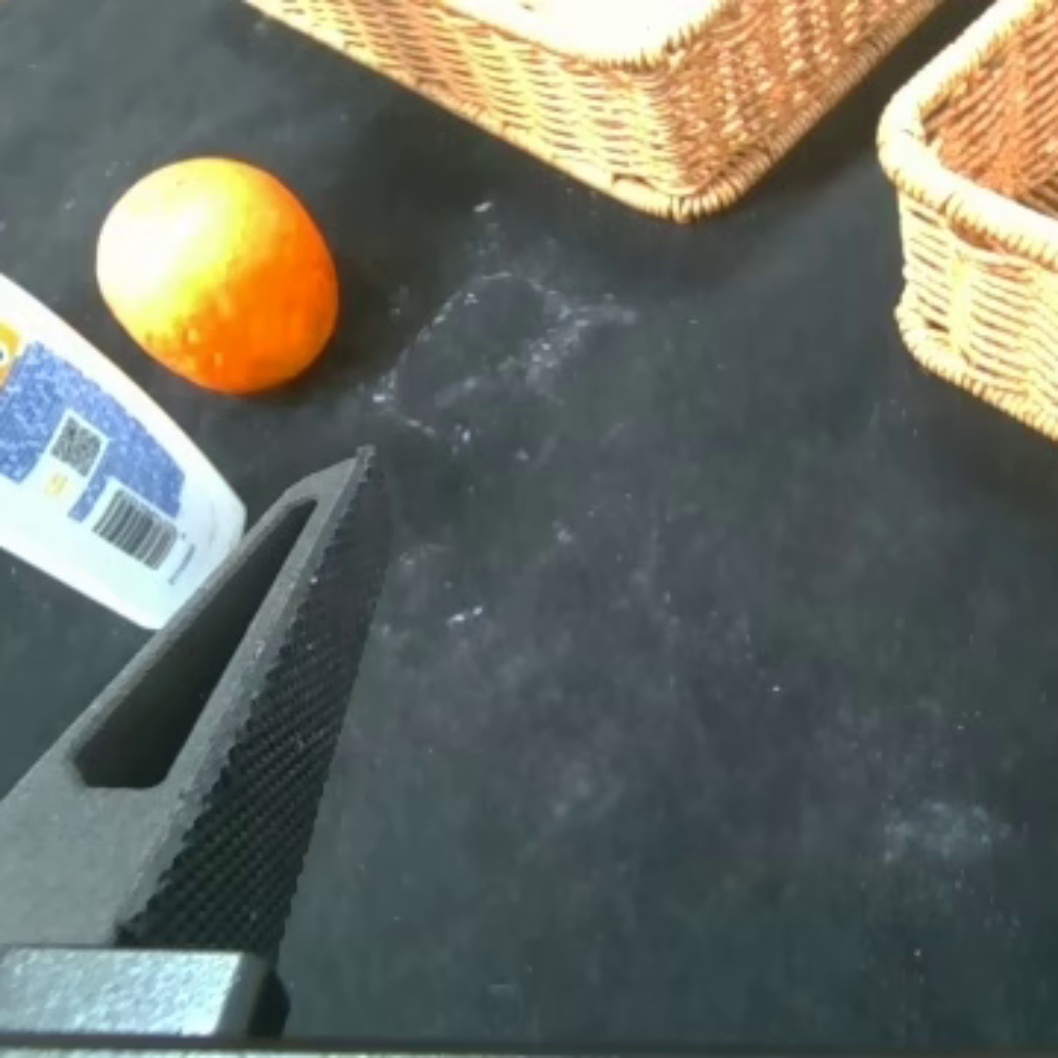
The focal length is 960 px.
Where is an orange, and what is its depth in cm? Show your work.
Pixel: (216, 274)
Edge pixels: (146, 349), (296, 200)
Size in the image = √((296 - 146)² + (349 - 200)²) = 211 px
True size ≈ 7.0 cm
Distance from the camera = focal length × true size / size in the image = 960 × 7.0 / 211 = 31.8 cm
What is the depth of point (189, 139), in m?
0.46
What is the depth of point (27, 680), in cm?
31.1
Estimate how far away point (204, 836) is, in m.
0.08
